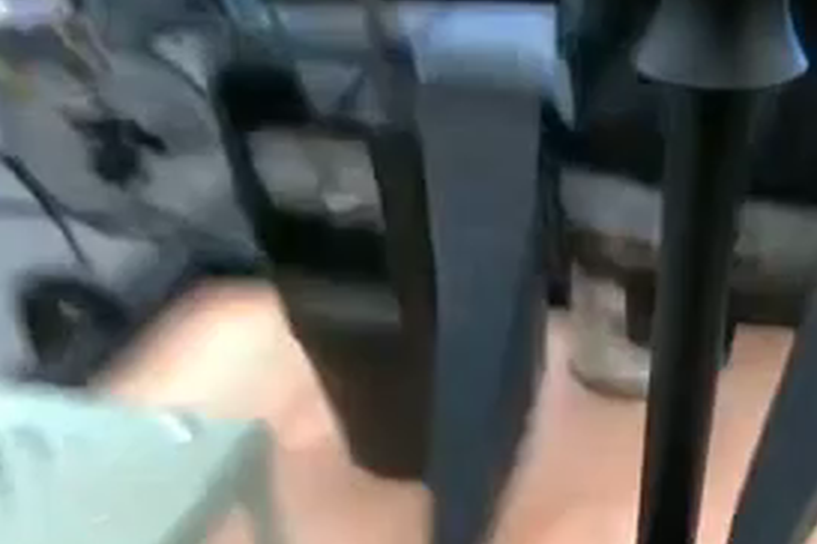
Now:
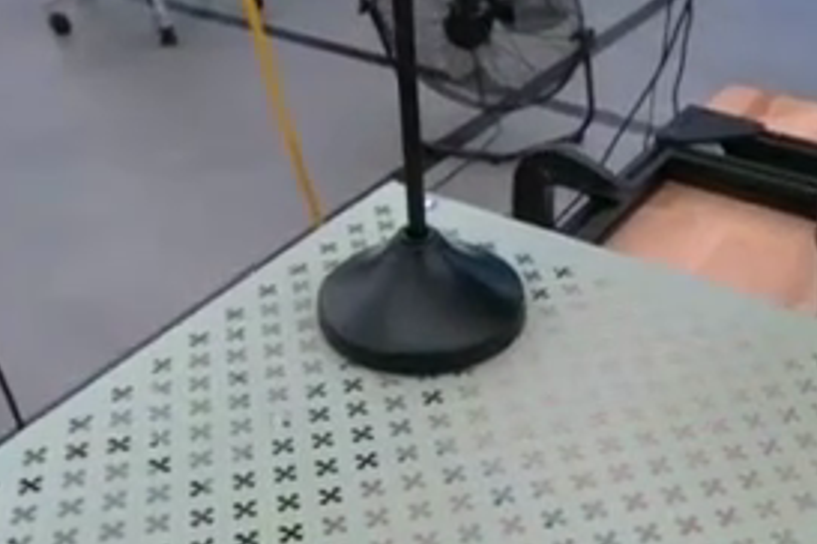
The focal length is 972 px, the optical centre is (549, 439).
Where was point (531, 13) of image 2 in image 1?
[181, 135]
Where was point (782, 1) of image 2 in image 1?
hidden
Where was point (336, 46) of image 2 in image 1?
out of view
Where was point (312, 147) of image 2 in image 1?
out of view
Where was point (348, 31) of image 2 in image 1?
out of view
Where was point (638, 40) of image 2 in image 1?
hidden
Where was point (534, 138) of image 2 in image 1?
hidden
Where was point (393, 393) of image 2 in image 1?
out of view
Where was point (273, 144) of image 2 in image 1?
out of view
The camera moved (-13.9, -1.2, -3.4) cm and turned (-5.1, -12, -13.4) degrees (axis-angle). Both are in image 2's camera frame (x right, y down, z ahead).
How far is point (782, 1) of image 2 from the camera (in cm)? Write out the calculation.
Match in image 1: hidden, so can't triangulate
Depth by eye ≈ 325.4 cm
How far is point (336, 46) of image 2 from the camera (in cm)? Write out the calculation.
Match in image 1: out of view, so can't triangulate
Depth by eye ≈ 296.6 cm
